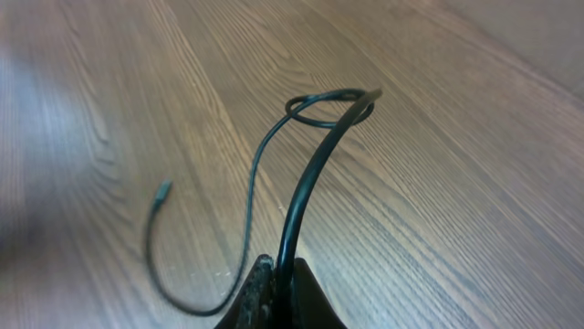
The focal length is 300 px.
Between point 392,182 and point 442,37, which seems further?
point 442,37

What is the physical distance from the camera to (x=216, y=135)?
39.1 cm

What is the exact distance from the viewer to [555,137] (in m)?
0.337

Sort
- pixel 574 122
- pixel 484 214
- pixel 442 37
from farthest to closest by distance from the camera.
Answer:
1. pixel 442 37
2. pixel 574 122
3. pixel 484 214

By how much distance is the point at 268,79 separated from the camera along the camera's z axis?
0.427m

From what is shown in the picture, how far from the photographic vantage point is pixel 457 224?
0.306 metres

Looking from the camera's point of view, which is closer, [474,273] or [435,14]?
[474,273]

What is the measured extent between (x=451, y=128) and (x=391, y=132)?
0.235 feet

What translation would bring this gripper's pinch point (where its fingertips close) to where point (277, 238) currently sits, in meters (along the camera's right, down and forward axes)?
(-0.012, 0.046, 0.226)

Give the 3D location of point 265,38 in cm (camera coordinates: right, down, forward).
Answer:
(-3.9, -19.6, 46.7)

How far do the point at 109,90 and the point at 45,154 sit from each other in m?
0.128

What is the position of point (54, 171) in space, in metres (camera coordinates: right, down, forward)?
(-0.318, 0.011, 0.397)

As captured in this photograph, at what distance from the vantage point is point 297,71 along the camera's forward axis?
16.83 inches

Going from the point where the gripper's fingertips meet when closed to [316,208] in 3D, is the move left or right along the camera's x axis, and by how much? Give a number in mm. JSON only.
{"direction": "right", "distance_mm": 30}

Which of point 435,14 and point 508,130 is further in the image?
point 435,14

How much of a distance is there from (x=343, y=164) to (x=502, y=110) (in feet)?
0.686

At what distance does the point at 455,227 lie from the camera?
0.305 metres

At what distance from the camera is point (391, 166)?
0.343 meters

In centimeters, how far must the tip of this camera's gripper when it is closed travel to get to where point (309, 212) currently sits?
23.7

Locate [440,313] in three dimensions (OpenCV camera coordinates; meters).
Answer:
(0.140, 0.139, 0.272)

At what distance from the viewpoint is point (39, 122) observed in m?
0.442

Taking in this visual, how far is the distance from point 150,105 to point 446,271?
1.407ft

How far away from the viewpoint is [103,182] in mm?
379

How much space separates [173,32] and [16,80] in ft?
0.900

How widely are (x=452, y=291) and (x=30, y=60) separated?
0.717m

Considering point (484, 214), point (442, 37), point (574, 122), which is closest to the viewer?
point (484, 214)

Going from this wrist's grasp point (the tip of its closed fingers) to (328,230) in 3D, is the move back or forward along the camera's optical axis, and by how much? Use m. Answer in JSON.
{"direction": "forward", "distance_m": 0.223}
